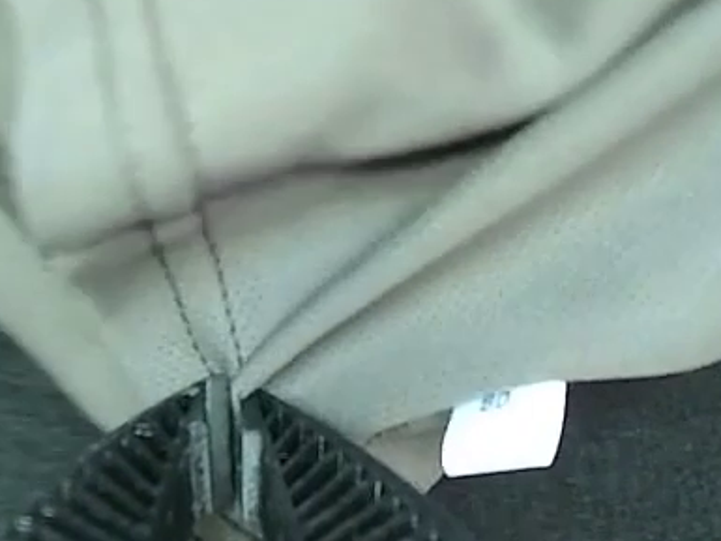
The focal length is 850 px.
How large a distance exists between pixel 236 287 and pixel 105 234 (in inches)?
0.96

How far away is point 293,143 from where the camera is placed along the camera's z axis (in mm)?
140

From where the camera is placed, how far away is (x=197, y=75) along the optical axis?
131 mm

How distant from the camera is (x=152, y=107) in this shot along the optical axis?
132 mm

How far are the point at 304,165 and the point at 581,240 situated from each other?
0.053 meters

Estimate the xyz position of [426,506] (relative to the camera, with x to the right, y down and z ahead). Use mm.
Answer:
(9, 34, 124)

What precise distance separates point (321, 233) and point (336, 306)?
13 mm

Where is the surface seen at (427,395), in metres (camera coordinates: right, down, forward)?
(0.013, 0.023, 0.160)

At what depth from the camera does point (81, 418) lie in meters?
0.143

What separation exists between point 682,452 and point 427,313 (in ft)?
0.172

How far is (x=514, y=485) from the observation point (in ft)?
0.525

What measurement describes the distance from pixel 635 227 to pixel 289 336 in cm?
6.6

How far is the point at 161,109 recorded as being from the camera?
0.132 meters

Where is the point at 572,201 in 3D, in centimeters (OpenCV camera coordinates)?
(3.8, -1.2, 15.6)

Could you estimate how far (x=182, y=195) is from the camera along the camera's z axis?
138 mm

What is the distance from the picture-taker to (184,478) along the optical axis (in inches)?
5.47

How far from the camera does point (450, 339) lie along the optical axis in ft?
0.522

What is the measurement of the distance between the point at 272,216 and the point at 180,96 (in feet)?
0.092
